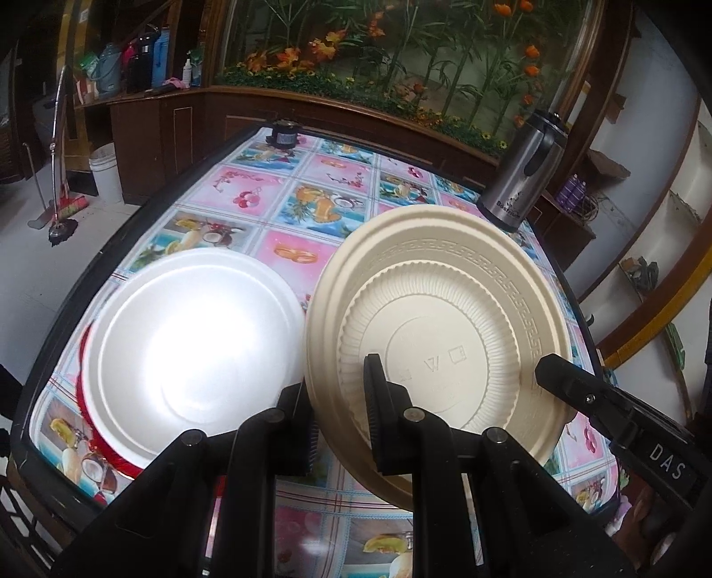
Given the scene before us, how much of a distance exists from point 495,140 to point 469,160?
22.3 centimetres

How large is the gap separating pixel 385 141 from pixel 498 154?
2.068 feet

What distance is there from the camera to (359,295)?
0.420 feet

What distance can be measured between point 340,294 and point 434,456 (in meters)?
0.06

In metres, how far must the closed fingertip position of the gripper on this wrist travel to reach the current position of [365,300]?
0.03

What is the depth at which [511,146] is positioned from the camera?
470mm

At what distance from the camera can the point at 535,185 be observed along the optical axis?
46.3 centimetres

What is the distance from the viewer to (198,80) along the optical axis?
943 mm

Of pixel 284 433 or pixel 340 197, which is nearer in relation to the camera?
pixel 284 433

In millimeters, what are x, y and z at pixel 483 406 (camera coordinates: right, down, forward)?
(83, 67, 136)

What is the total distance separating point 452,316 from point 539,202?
1536 millimetres

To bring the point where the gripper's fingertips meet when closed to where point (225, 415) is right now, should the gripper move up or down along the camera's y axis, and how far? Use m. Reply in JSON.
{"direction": "down", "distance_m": 0.050}

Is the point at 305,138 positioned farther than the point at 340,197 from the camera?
Yes

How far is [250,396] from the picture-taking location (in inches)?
6.78

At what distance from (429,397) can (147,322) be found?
0.19m

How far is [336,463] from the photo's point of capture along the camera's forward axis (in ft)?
0.62

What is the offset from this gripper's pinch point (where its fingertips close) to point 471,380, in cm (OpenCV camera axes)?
(7.5, 1.7, 1.1)

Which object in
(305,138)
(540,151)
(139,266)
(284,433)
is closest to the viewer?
(284,433)

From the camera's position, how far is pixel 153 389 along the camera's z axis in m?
0.15

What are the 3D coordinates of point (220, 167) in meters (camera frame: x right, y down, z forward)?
(-0.222, -0.224, 0.426)

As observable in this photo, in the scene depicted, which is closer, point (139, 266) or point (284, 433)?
point (284, 433)

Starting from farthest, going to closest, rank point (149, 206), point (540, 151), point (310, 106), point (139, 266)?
1. point (310, 106)
2. point (540, 151)
3. point (149, 206)
4. point (139, 266)

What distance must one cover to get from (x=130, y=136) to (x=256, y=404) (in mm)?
1675

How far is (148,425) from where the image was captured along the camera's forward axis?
0.418ft

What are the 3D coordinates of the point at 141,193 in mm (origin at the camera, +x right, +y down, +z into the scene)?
(-1242, -608, 1278)

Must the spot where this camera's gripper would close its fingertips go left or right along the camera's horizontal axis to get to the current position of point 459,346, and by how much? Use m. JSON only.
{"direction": "right", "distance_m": 0.068}

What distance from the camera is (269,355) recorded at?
0.590ft
